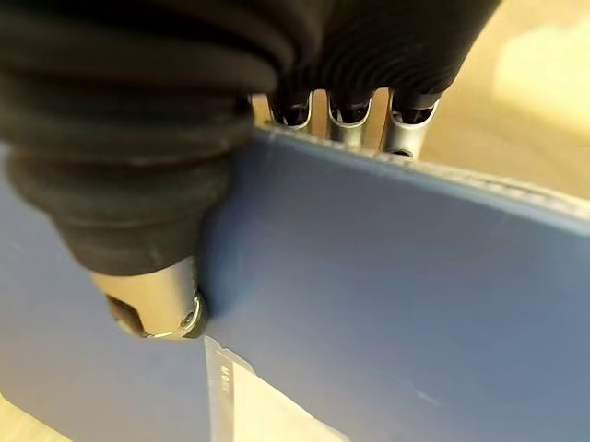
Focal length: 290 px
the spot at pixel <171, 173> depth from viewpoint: 2.5 inches
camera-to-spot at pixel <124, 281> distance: 3.0 inches
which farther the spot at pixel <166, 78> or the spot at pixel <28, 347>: the spot at pixel <28, 347>
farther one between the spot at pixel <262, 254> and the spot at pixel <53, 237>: the spot at pixel <53, 237>
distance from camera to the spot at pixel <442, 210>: 2.7 inches
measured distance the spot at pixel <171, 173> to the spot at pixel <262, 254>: 1.6 inches
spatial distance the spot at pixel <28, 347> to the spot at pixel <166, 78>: 9.3 inches
